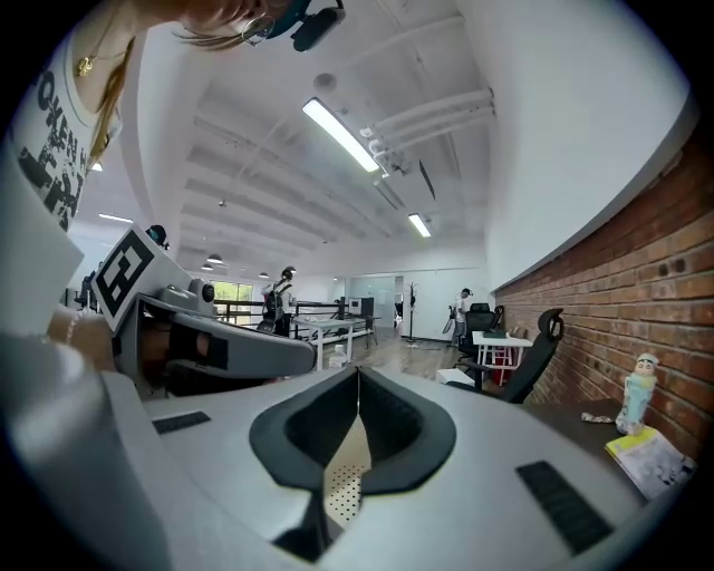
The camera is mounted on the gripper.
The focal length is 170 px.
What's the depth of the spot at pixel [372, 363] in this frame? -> around 304 centimetres
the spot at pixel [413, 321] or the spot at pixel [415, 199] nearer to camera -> the spot at pixel [415, 199]
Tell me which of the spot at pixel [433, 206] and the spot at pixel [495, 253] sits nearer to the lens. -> the spot at pixel [495, 253]
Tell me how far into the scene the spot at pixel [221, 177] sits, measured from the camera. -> around 271 centimetres
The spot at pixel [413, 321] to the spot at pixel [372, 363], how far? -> around 249 centimetres
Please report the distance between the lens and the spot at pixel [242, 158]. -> around 233 centimetres
